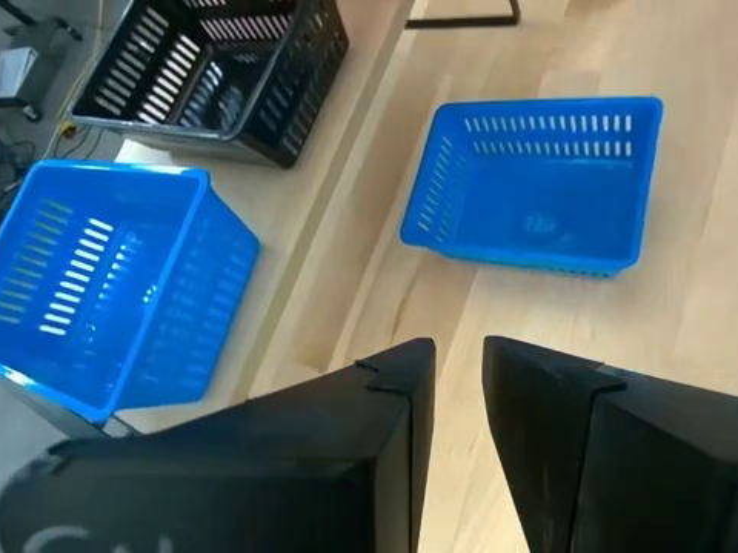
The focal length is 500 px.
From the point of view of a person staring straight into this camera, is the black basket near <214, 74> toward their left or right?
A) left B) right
B

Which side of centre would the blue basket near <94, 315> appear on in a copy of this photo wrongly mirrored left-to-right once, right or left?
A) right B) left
A

